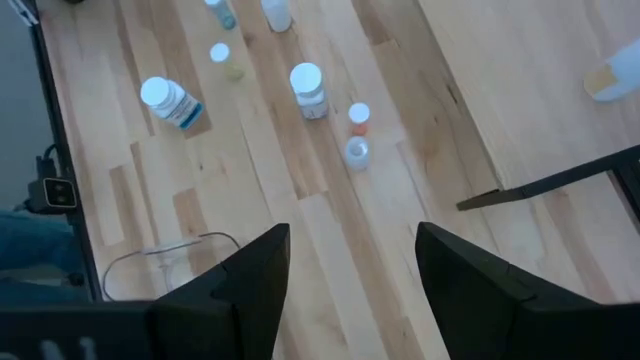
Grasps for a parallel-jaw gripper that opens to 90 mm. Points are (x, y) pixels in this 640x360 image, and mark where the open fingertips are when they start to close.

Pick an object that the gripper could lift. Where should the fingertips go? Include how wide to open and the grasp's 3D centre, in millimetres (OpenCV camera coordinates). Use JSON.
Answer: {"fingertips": [[338, 155], [375, 154]], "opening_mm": 49, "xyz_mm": [44, -35, 428]}

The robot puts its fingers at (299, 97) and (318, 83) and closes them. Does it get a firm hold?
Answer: No

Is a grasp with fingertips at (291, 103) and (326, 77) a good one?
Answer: Yes

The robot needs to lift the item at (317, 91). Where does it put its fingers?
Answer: [[288, 98], [331, 82]]

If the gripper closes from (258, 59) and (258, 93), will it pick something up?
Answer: No

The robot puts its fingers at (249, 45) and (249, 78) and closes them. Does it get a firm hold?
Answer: No

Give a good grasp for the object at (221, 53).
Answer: [[215, 73], [241, 53]]

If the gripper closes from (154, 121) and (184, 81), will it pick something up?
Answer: Yes

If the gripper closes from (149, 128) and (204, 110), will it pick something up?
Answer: No

